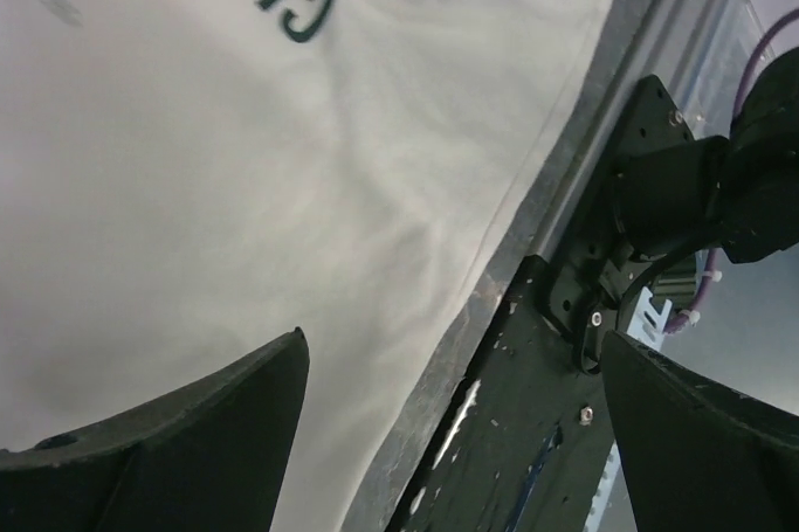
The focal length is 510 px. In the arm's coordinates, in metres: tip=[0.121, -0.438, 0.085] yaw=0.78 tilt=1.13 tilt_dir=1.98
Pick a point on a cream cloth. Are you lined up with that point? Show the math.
Cream cloth: at (214, 211)
Spot straight below the gripper: (352, 345)
Offset right in the image ≈ -0.055 m
Offset up in the image ≈ 0.046 m
Image right, in the arm's axes = (cos(yaw), sin(yaw)) = (cos(0.78), sin(0.78)) = (0.711, 0.703)
Image up, in the arm's axes = (-sin(yaw), cos(yaw)) = (-0.703, 0.711)
Move = offset right × image right + offset up × image up = -0.055 × (0.711, 0.703) + 0.046 × (-0.703, 0.711) = (-0.071, -0.006) m
Goal = tip + move = (0.121, -0.438) + (-0.071, -0.006) = (0.050, -0.444) m
Length of the move = √((-0.071)² + (-0.006)²) = 0.071 m
Lined up (within 0.02 m)? 0.071 ≥ 0.02, so no
